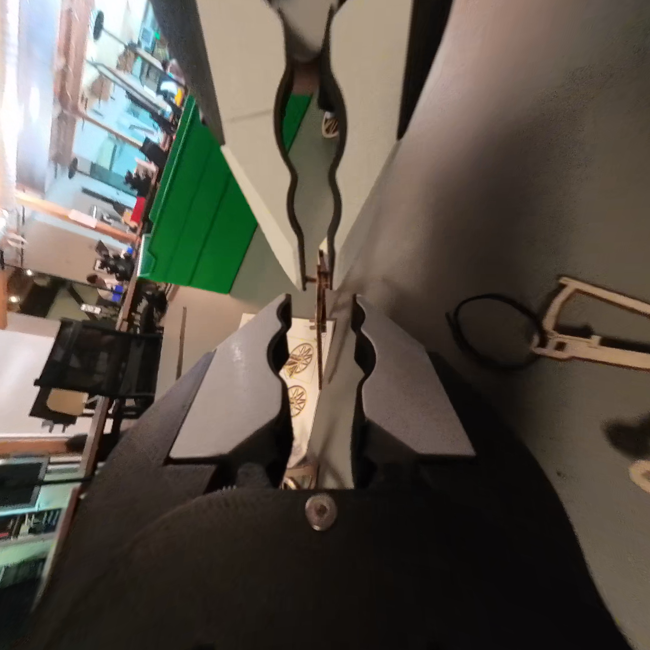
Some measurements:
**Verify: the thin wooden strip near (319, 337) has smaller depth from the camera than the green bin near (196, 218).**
Yep

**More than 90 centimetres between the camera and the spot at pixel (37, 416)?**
Yep

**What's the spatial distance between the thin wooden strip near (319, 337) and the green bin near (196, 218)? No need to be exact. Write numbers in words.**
Twenty-three centimetres

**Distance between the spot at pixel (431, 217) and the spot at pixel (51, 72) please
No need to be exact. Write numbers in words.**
Seven hundred twenty-two centimetres

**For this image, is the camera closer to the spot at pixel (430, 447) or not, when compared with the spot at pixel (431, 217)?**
Yep

